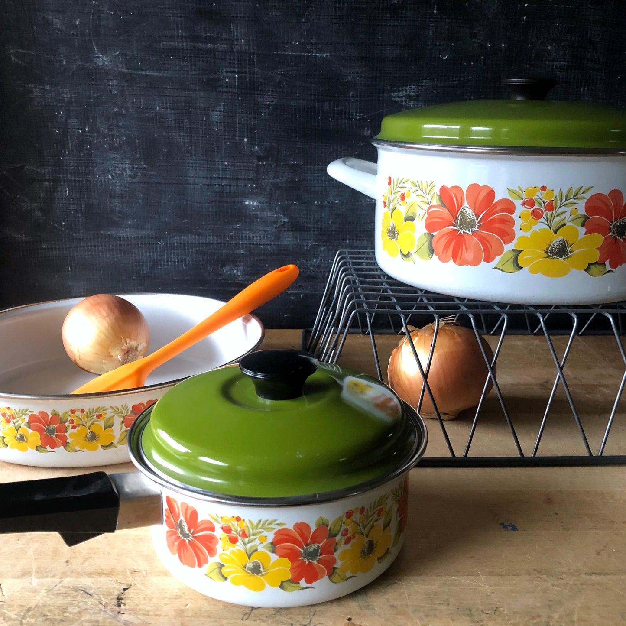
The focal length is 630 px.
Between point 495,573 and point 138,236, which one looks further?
point 138,236

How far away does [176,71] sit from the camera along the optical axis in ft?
2.46

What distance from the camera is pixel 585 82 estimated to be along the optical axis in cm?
76

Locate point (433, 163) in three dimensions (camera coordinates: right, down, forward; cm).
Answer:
(9, -11, 47)

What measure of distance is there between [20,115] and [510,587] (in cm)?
73

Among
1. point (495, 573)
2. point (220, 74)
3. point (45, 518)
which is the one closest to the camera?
point (45, 518)

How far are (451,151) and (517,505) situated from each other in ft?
0.85

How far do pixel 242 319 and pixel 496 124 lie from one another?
350 millimetres

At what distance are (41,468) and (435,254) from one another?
0.36m

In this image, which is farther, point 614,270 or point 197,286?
point 197,286

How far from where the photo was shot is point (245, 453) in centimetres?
32

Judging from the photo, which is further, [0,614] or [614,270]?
[614,270]

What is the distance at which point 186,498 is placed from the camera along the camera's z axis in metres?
0.33

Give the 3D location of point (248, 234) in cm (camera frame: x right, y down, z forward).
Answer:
(-8, -10, 82)

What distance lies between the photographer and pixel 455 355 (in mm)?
562

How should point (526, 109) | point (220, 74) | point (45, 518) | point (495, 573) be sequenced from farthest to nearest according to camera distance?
point (220, 74), point (526, 109), point (495, 573), point (45, 518)

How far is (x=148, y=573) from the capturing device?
1.25 feet

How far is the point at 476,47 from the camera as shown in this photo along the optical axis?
0.74m

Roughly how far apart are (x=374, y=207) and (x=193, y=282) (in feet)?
0.84

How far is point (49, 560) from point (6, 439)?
135mm

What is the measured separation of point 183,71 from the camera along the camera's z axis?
750 millimetres

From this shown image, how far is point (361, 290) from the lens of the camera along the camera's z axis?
1.84 ft

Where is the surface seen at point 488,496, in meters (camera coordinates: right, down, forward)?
(0.13, 0.14, 0.46)
